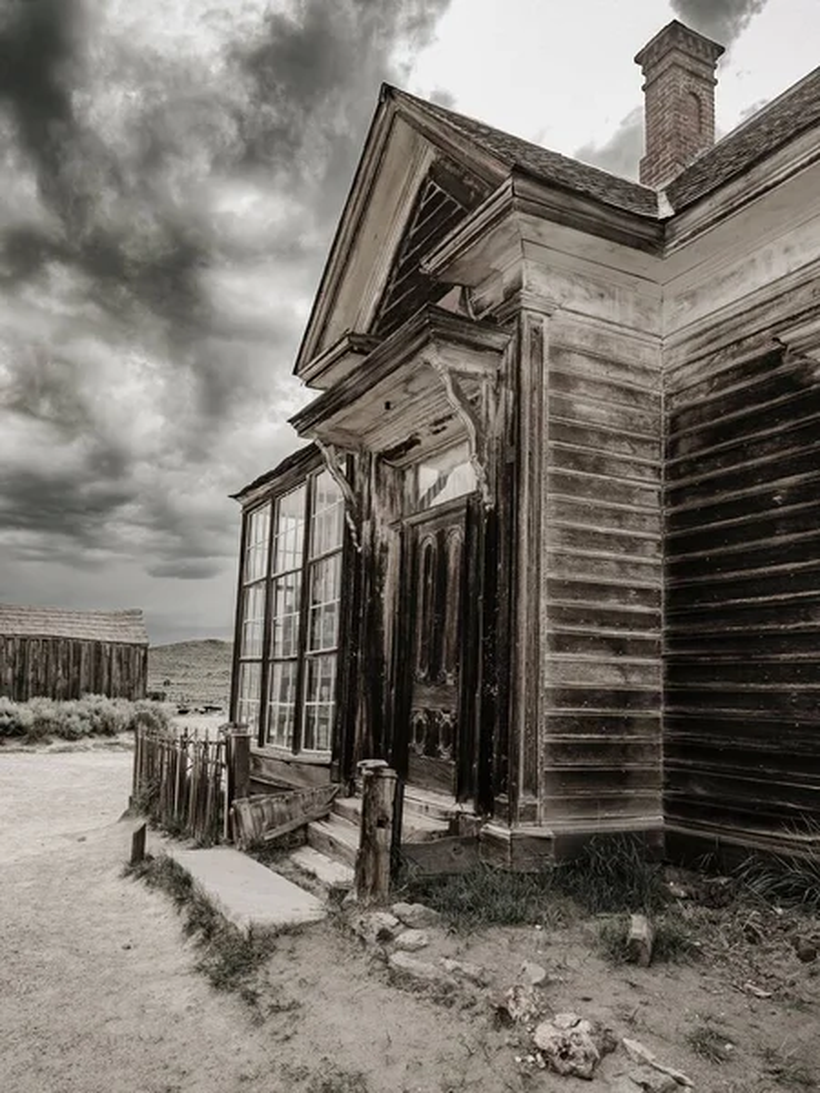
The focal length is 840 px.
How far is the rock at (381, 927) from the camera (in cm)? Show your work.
Endpoints: (352, 928), (404, 928)
Actual span ≈ 27.0 cm
Apparent span = 404 - 352 = 52 px
Depth = focal length · actual span / apparent span = 840 · 27.0 / 52 = 436.2 cm
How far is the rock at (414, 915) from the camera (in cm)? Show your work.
Endpoints: (391, 912), (439, 916)
Actual span ≈ 25.6 cm
Apparent span = √((439 - 391)² + (916 - 912)²) = 48 px
Depth = focal length · actual span / apparent span = 840 · 25.6 / 48 = 448.0 cm
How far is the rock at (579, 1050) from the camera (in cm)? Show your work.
Endpoints: (535, 1026), (601, 1060)
Actual span ≈ 27.0 cm
Apparent span = √((601 - 535)² + (1060 - 1026)²) = 74 px
Depth = focal length · actual span / apparent span = 840 · 27.0 / 74 = 306.5 cm
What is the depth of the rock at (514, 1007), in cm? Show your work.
Endpoints: (492, 1004), (542, 1005)
Actual span ≈ 20.0 cm
Apparent span = √((542 - 492)² + (1005 - 1004)²) = 50 px
Depth = focal length · actual span / apparent span = 840 · 20.0 / 50 = 336.0 cm
